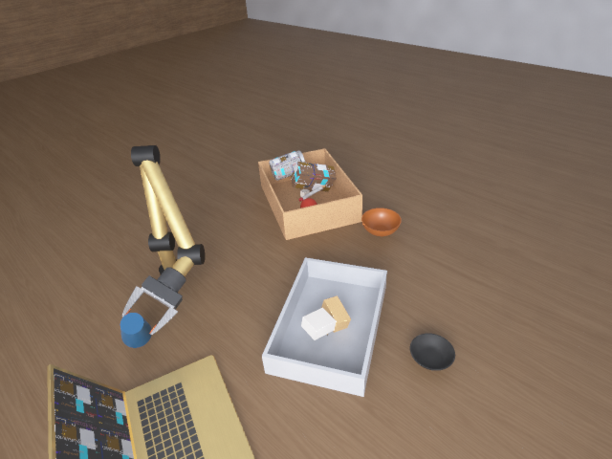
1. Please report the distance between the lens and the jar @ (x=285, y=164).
Around 1.69 meters
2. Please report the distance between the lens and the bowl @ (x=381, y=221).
Around 1.57 meters
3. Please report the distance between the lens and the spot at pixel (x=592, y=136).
Around 2.03 meters
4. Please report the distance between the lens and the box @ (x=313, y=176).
Around 1.67 meters
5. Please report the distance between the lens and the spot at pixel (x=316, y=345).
Around 1.16 meters
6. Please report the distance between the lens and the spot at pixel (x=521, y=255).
Around 1.40 meters
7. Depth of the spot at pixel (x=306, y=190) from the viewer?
Around 1.73 meters
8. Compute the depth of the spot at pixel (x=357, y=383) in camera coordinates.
Around 1.01 meters
